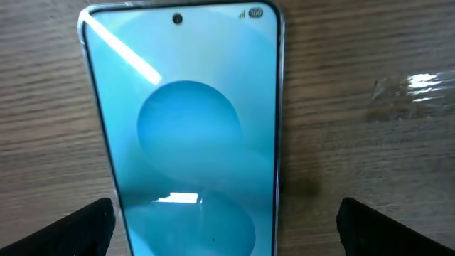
Measure the gap from the fingertips to the phone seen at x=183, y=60. Tell me briefly.
=> The fingertips are 62 mm from the phone.
